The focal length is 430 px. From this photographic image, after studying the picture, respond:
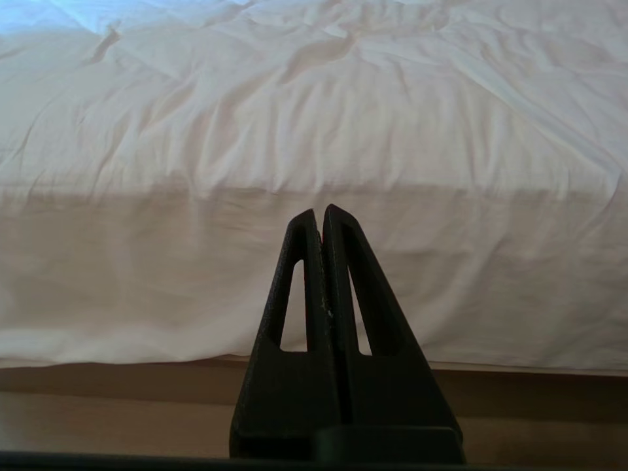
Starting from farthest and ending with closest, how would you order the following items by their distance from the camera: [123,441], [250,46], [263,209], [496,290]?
[123,441] → [250,46] → [496,290] → [263,209]

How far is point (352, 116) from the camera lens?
38.3 cm

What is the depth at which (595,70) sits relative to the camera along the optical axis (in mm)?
455

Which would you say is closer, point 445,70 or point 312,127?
point 312,127

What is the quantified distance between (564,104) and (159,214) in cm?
38.0

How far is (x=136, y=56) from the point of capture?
0.479m

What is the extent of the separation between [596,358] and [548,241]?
183mm

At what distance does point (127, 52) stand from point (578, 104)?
478 millimetres

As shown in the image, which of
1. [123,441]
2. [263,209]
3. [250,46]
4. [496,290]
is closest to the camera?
[263,209]

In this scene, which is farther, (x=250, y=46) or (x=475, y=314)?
(x=250, y=46)

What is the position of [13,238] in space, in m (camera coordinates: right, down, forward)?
(-0.290, 0.003, 0.385)

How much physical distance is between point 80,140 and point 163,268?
0.139 metres

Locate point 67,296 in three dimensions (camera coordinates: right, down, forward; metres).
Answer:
(-0.267, 0.065, 0.435)

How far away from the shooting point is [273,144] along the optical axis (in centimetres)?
36.9

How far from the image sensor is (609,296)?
1.332 feet

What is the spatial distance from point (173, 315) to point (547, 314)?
1.237ft

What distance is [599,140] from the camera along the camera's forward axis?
37.5 cm

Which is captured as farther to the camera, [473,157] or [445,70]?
[445,70]

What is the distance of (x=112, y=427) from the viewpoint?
0.718 meters

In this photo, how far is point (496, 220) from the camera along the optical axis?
369mm

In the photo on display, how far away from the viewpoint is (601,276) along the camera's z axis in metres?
0.392

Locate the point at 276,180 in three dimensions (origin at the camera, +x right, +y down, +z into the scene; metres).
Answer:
(-0.032, -0.046, 0.357)

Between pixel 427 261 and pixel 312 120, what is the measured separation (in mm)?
164
